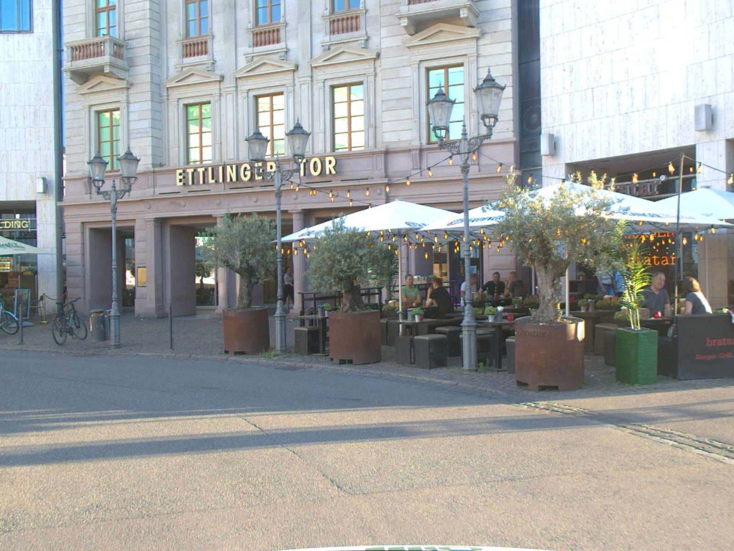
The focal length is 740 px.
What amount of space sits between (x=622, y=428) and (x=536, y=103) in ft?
52.6

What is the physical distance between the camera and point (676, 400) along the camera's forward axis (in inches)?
344

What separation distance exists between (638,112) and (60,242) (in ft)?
69.2

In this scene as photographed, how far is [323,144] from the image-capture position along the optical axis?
23794mm

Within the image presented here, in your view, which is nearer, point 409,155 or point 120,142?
point 409,155

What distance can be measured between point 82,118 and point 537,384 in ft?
73.9

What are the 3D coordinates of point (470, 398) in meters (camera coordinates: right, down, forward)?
(1.30, 1.47, 9.26)

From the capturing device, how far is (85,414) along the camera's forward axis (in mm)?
8404

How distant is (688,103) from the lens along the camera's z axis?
1742 centimetres

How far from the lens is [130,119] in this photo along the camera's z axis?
26.3m

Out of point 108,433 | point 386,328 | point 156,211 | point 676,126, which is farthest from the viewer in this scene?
point 156,211

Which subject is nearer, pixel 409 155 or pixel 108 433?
pixel 108 433

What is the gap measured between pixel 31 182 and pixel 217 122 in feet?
26.3

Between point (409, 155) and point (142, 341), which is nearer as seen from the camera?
point (142, 341)

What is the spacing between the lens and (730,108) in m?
16.6

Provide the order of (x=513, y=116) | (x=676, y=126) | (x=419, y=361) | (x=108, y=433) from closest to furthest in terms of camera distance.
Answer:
1. (x=108, y=433)
2. (x=419, y=361)
3. (x=676, y=126)
4. (x=513, y=116)

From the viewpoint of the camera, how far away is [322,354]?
14.5m

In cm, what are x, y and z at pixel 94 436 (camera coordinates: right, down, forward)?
(-262, 148, 719)

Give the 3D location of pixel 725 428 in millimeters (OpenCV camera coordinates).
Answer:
(3471, 1408, 7101)

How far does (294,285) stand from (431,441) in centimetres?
2078

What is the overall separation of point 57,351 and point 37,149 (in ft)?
43.6

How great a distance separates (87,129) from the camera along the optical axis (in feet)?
88.8

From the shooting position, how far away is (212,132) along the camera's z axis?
1010 inches
